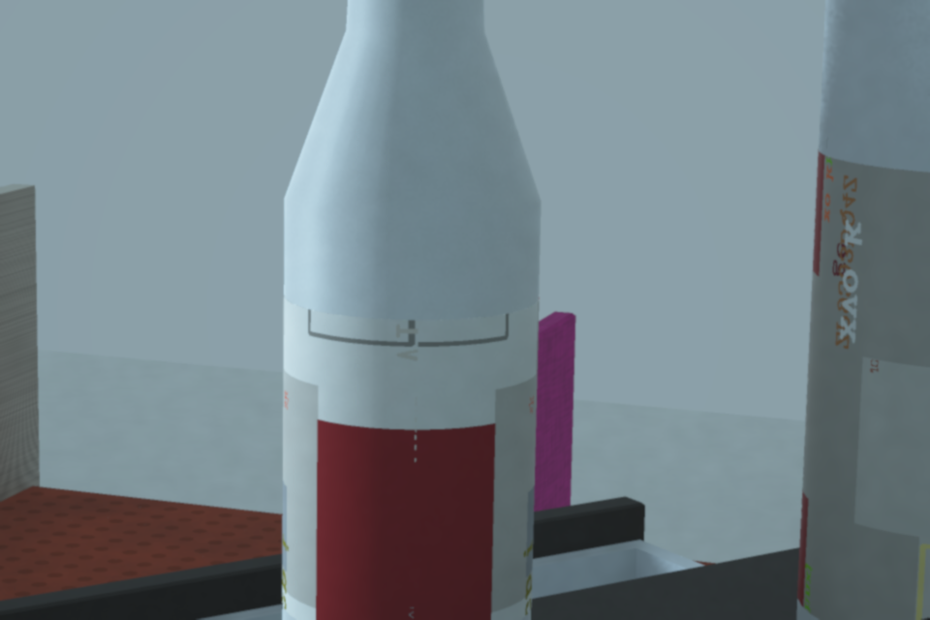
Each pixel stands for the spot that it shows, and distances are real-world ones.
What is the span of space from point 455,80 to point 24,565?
1318 millimetres

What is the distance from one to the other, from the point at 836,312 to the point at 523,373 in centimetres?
7.4

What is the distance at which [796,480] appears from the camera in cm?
486.7

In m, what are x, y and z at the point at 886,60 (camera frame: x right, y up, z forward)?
(0.094, 0.056, 0.529)

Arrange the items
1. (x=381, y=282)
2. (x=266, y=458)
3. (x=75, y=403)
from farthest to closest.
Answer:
(x=75, y=403) > (x=266, y=458) > (x=381, y=282)

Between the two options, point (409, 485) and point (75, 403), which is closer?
point (409, 485)

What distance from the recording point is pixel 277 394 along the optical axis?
555.4 cm

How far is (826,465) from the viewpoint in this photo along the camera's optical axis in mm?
558

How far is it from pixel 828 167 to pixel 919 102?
3.3cm

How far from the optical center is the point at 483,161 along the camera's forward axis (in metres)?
0.533

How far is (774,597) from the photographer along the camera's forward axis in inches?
28.07

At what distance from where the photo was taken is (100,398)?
5.480 metres

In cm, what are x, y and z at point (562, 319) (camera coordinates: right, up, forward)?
(12.0, -1.1, 291.1)

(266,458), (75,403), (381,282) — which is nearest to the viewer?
(381,282)

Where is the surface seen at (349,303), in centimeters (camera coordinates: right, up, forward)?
(-2.6, 0.1, 53.2)

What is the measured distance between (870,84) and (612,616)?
217mm

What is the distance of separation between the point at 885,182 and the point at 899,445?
0.060 metres

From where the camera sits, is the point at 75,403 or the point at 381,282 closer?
the point at 381,282

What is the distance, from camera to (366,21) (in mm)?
535

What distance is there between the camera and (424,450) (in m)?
0.535

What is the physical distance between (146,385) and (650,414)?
119.8cm

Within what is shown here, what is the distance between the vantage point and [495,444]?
21.36 inches
